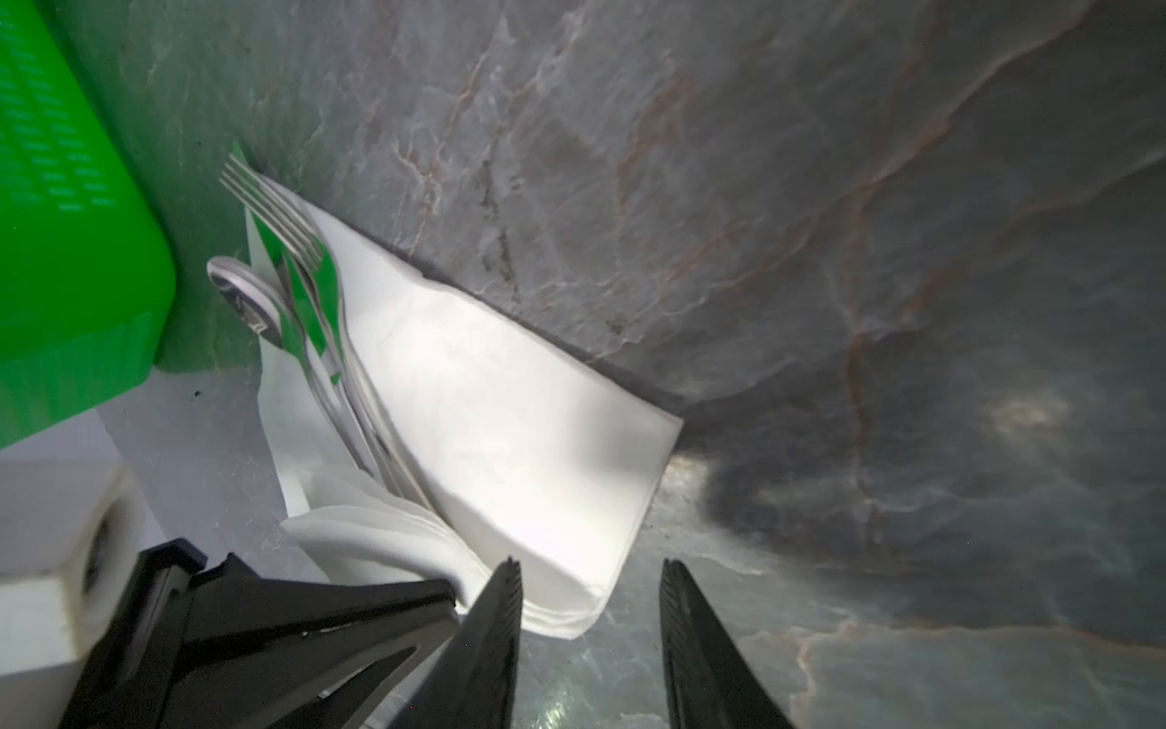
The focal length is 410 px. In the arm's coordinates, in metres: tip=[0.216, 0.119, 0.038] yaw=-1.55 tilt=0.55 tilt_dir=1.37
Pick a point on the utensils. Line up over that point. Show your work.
Utensils: pixel (334, 353)
Going straight down, the gripper lands at: (631, 513)
Error right in the picture ≈ -0.133 m
Error up in the picture ≈ 0.021 m
Picture right, in the arm's axes = (cos(yaw), sin(yaw)) = (cos(-1.55), sin(-1.55)) = (0.021, -1.000)
Picture up, in the arm's axes = (-sin(yaw), cos(yaw)) = (1.000, 0.021)
Move = error right × picture right + error up × picture up = -0.133 × (0.021, -1.000) + 0.021 × (1.000, 0.021) = (0.018, 0.133) m
Goal = tip + move = (0.216, 0.119) + (0.018, 0.133) = (0.234, 0.252) m
Length of the move = √(0.018² + 0.133²) = 0.134 m
Lined up already (within 0.02 m)? 0.134 ≥ 0.02, so no
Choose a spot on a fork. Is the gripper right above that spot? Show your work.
Fork: pixel (268, 199)
Going straight down, the gripper lands at: (631, 513)
Error right in the picture ≈ -0.157 m
Error up in the picture ≈ 0.076 m
Picture right, in the arm's axes = (cos(yaw), sin(yaw)) = (cos(-1.55), sin(-1.55)) = (0.021, -1.000)
Picture up, in the arm's axes = (-sin(yaw), cos(yaw)) = (1.000, 0.021)
Move = error right × picture right + error up × picture up = -0.157 × (0.021, -1.000) + 0.076 × (1.000, 0.021) = (0.073, 0.159) m
Goal = tip + move = (0.216, 0.119) + (0.073, 0.159) = (0.289, 0.278) m
Length of the move = √(0.073² + 0.159²) = 0.175 m
Lined up (within 0.02 m)? 0.175 ≥ 0.02, so no
